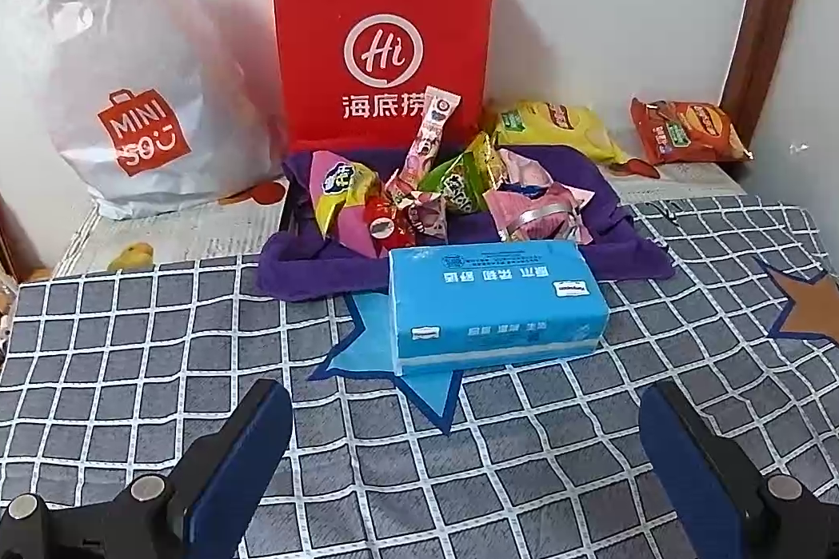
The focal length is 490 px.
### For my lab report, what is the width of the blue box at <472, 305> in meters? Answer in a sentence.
The span of the blue box at <472, 305> from edge to edge is 0.092m.

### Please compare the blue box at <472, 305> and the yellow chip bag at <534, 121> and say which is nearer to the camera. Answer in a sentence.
Of the yellow chip bag at <534, 121> and the blue box at <472, 305>, the one nearer the lens is the blue box.

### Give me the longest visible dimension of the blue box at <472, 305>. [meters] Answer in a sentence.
Measured along its longest side, the blue box at <472, 305> is about 0.154m.

